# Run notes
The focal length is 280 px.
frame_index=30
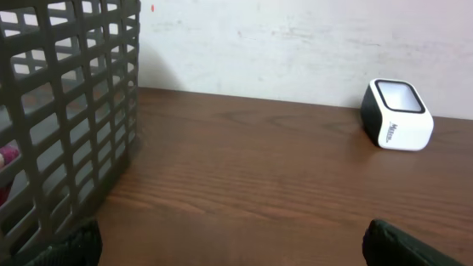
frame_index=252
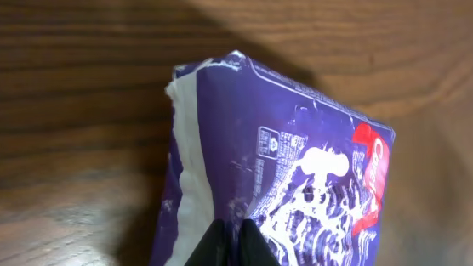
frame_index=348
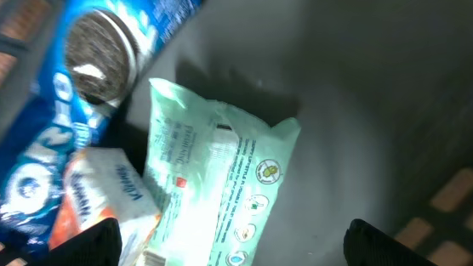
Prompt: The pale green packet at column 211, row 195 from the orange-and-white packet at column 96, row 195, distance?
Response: 5.3 centimetres

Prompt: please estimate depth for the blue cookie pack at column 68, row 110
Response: 14.8 centimetres

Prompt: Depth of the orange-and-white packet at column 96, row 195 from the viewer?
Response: 12.3 centimetres

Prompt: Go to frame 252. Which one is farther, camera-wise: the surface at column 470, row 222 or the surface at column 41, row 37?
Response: the surface at column 470, row 222

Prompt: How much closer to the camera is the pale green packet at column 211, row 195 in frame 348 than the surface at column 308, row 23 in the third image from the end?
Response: 39.4 centimetres

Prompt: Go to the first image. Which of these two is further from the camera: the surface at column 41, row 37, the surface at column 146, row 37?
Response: the surface at column 146, row 37

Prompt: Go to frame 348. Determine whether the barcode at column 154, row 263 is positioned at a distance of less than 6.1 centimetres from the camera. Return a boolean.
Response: false

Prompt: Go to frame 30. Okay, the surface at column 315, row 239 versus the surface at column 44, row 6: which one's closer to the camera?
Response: the surface at column 44, row 6

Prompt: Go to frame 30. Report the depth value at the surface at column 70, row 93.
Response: 20.6 centimetres

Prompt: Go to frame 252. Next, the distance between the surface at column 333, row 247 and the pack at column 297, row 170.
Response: 4.7 centimetres

